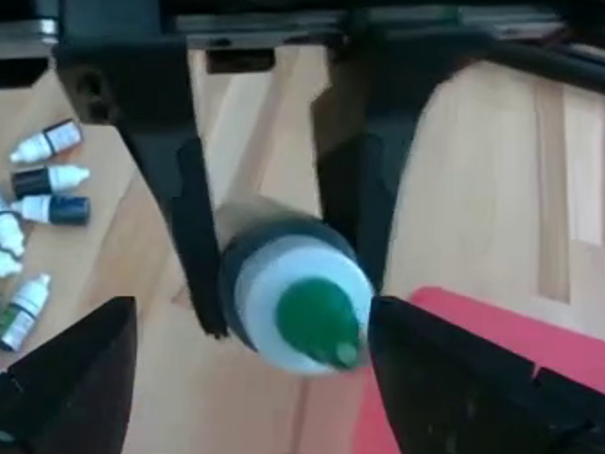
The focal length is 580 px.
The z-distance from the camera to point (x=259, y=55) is 17 cm.
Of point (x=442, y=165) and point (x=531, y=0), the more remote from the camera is point (x=442, y=165).
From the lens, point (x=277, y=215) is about 15 cm away.
